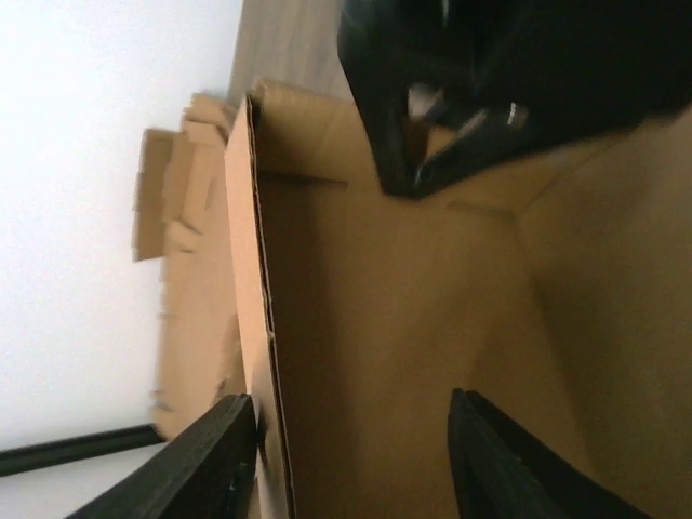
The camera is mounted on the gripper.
Depth estimate for the spot at pixel (239, 383), please. Give it in mm.
421 millimetres
How far from the camera would you say the spot at pixel (18, 114) is (mm)?
474 millimetres
the depth at the spot at pixel (447, 310) (mm)?
152 millimetres
Find the depth of the spot at pixel (478, 31). Give it in mm.
77 millimetres
